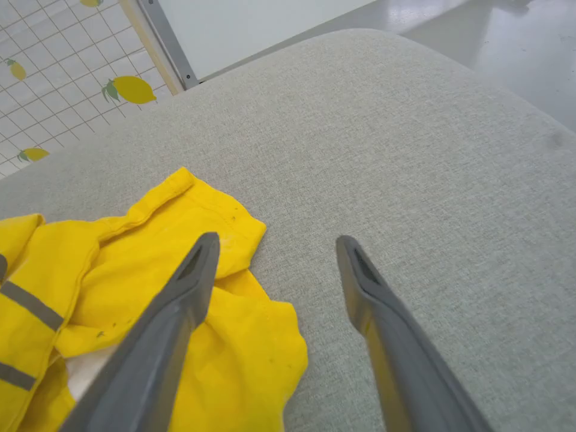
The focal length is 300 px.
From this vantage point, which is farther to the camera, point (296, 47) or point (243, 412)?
point (296, 47)

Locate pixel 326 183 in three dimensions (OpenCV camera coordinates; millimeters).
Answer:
(27, -22, 209)

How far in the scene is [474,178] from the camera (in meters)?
0.19

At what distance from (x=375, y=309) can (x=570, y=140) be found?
20.7 cm

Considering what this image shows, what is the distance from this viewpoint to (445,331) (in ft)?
0.48

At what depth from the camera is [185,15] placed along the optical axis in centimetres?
82.9

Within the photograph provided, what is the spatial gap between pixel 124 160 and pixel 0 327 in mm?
184

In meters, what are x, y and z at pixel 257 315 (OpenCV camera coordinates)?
(-0.015, 0.048, 0.143)

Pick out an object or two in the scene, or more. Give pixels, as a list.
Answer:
- shiny grey floor [542, 35]

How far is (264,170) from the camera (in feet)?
0.74

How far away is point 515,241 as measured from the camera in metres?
0.17

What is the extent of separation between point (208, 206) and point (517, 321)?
18.3 cm

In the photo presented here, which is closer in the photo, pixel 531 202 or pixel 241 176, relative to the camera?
pixel 531 202

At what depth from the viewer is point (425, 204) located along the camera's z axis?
18.6 cm

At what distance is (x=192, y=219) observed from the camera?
192 millimetres

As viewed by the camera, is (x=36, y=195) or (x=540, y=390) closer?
(x=540, y=390)

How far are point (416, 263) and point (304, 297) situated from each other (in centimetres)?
6.4

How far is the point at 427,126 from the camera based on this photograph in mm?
224
